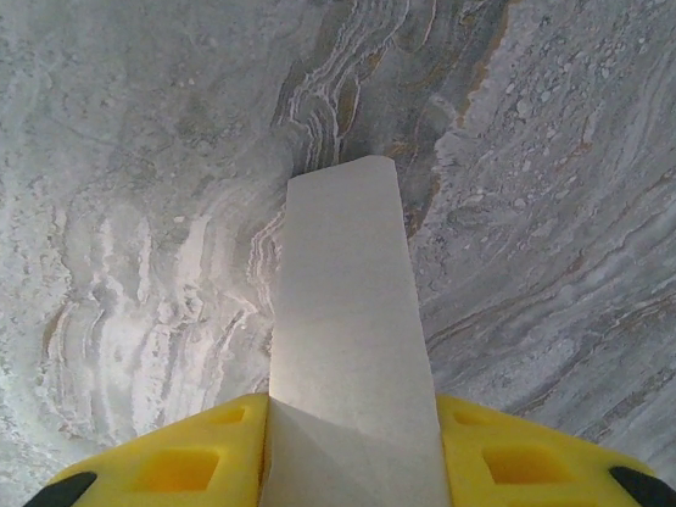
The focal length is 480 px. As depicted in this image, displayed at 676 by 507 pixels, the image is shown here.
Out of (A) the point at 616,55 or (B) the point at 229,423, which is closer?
(B) the point at 229,423

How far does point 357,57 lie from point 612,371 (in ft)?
0.849

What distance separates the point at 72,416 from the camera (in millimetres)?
183

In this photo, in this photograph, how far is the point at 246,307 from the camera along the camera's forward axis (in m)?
0.169

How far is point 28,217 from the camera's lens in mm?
125

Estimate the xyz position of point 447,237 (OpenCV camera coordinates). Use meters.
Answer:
(0.039, -0.006, 0.172)

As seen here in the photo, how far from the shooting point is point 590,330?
0.805 ft

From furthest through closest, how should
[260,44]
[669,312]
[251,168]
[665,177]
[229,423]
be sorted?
[669,312], [665,177], [251,168], [260,44], [229,423]

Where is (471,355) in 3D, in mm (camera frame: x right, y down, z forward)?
(64, 49, 230)

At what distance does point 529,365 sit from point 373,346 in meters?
0.195

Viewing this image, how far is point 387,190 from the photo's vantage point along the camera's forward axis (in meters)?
0.118

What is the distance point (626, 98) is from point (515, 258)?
0.069m

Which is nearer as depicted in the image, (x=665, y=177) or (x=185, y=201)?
(x=185, y=201)

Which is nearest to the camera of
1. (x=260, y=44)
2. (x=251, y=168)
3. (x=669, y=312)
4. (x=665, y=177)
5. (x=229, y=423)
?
(x=229, y=423)

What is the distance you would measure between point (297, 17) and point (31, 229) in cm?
9.0

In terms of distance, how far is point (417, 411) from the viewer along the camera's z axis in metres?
0.077

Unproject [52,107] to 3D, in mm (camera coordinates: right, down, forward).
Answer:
(-66, -34, 109)

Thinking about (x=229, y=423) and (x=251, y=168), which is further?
(x=251, y=168)

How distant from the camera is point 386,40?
0.119m

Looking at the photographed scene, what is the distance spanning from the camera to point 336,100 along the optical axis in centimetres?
12.6

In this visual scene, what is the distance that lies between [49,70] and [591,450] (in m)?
0.126

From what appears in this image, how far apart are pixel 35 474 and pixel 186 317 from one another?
0.110 meters

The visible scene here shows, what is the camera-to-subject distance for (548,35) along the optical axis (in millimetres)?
129
